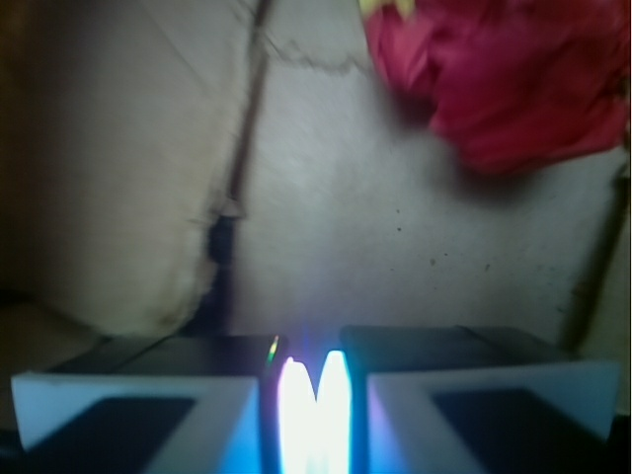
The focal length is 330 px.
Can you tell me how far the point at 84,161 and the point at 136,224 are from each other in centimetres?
3.1

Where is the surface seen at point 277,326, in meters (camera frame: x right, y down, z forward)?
(-0.007, 0.027, 0.102)

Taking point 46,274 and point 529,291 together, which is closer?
point 529,291

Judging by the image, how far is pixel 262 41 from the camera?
9.6 cm

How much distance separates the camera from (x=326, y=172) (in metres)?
0.097

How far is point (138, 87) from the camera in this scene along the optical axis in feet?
0.348

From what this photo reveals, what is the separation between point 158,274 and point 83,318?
0.036 meters

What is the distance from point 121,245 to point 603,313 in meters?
0.150

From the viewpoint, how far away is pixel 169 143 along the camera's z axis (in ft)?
0.345

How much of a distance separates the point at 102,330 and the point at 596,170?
16.2cm

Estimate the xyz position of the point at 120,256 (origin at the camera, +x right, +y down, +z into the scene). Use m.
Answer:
(-0.062, 0.005, 0.110)

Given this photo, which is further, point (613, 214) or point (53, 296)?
point (53, 296)

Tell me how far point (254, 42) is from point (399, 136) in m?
0.052

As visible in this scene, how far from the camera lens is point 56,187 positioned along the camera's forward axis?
4.48 inches

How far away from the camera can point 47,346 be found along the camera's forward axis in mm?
109

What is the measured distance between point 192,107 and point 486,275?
0.103 metres

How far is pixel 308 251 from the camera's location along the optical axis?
10.0 cm

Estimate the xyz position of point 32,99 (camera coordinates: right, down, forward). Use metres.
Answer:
(-0.103, -0.055, 0.115)

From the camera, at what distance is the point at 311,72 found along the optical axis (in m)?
0.095

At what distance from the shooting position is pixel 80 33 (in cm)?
11.0
